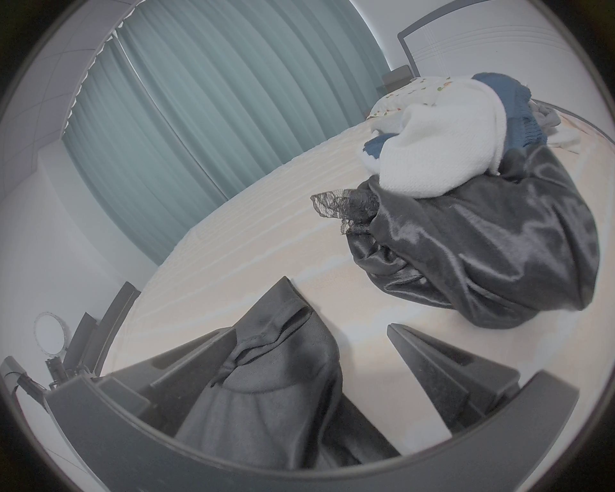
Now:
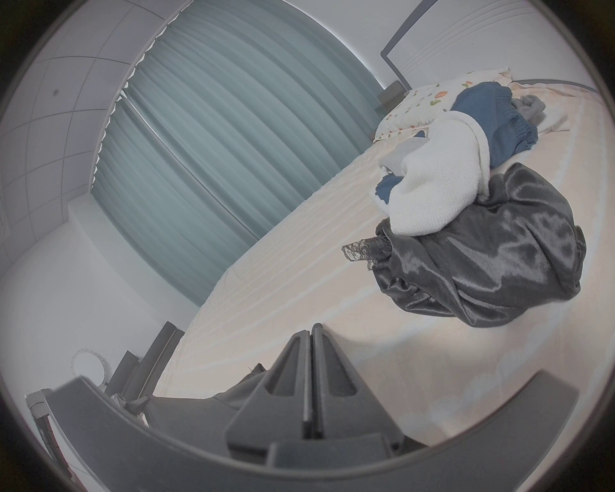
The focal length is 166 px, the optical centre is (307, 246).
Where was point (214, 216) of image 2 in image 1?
[183, 170]
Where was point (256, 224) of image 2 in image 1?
[230, 186]
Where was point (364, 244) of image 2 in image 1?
[341, 195]
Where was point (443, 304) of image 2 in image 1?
[442, 289]
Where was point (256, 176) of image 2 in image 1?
[235, 132]
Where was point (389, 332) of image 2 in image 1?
[359, 318]
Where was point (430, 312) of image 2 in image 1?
[417, 298]
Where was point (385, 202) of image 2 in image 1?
[375, 157]
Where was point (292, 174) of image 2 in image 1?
[275, 136]
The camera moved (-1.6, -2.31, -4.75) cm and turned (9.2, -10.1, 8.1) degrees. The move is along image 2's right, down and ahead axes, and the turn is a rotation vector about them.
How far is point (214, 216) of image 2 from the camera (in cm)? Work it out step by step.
Same point in image 1: (183, 170)
Lens distortion: too large to triangulate
Depth by eye ≈ 148.9 cm
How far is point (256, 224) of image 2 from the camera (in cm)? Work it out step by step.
Same point in image 1: (230, 186)
Lens distortion: too large to triangulate
Depth by eye ≈ 153.2 cm
